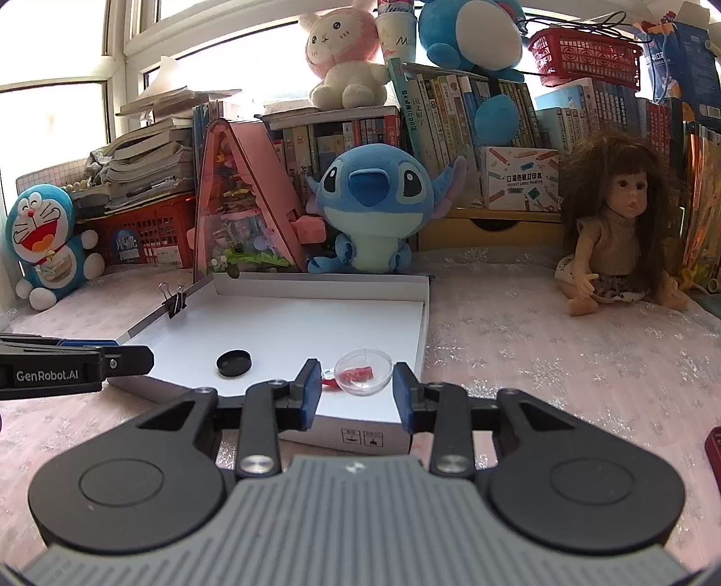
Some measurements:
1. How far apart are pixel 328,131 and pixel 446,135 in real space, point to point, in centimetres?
Somewhere around 19.2 cm.
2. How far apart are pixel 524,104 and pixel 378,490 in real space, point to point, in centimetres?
Somewhere around 57.8 cm.
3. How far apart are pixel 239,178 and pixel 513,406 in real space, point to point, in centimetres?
Somewhere around 43.5 cm.
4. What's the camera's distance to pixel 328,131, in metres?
About 0.504 m.
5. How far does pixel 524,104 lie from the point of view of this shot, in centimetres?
43.8 cm.
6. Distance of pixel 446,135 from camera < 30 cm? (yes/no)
No.
